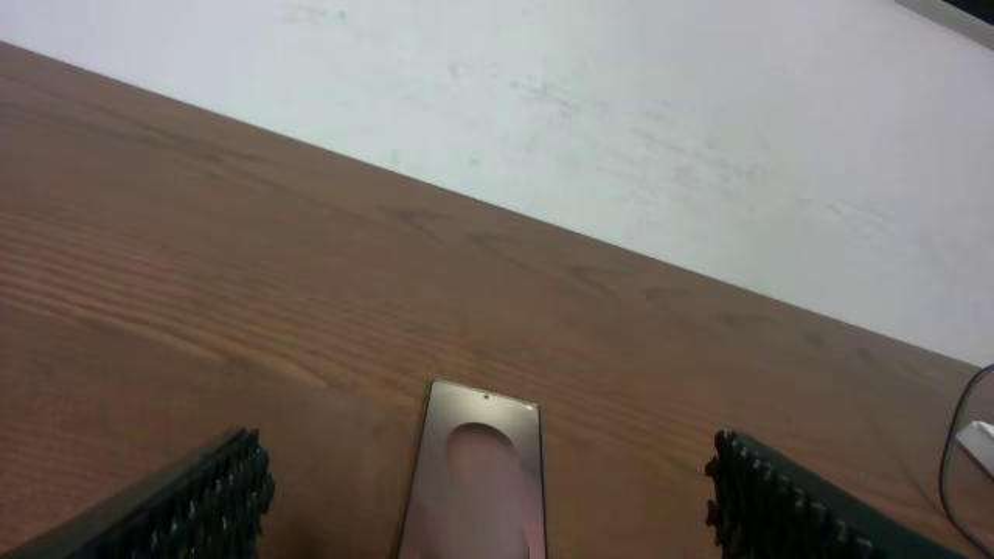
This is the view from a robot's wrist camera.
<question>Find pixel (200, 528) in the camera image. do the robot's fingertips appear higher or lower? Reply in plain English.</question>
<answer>In the camera image, the robot's fingertips appear higher than pixel (200, 528).</answer>
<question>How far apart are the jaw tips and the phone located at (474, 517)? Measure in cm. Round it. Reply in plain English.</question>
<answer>roughly 20 cm</answer>
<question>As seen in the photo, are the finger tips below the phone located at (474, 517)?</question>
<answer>no</answer>
